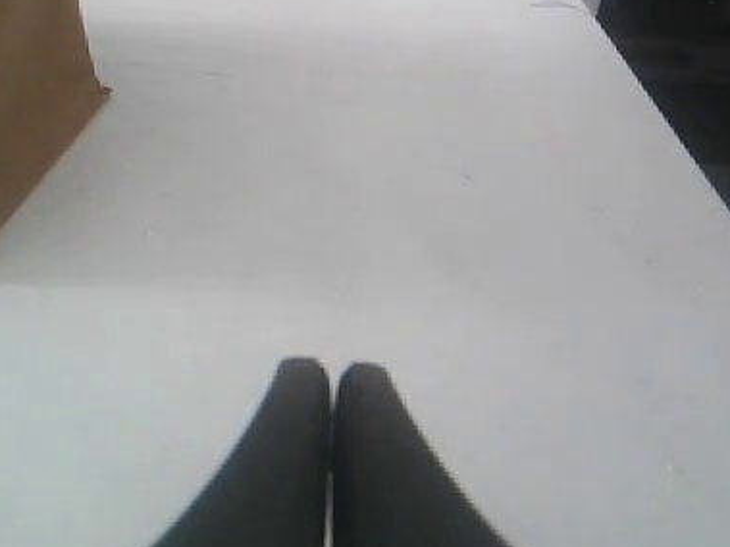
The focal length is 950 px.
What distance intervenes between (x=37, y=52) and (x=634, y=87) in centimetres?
32.3

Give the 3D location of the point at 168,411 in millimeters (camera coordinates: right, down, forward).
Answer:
(-63, 44, 309)

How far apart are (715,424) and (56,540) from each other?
0.218 meters

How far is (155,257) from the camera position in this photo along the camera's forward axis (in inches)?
14.35

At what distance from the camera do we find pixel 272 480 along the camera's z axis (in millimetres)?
88

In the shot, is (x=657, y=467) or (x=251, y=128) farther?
(x=251, y=128)

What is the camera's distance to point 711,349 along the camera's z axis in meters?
0.369

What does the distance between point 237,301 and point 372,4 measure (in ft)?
0.921

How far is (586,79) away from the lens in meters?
0.528

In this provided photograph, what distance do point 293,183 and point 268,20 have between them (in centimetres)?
16.0

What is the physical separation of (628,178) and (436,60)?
131 millimetres

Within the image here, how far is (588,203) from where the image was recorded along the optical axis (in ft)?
1.420

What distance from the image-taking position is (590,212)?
0.428 metres

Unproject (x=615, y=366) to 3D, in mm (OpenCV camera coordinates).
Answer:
(91, 33, 354)

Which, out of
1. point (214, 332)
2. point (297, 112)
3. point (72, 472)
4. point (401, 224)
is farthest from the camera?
point (297, 112)

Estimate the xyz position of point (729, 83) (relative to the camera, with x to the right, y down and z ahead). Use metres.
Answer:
(0.775, -0.406, 2.034)

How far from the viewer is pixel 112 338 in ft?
1.082

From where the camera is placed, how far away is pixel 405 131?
45.9 centimetres

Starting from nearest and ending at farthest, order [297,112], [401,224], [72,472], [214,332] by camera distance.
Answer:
[72,472] < [214,332] < [401,224] < [297,112]

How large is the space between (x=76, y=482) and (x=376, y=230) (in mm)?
164

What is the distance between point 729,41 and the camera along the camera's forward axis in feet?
7.211

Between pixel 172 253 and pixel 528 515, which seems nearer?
pixel 528 515

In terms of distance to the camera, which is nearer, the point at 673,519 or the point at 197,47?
the point at 673,519
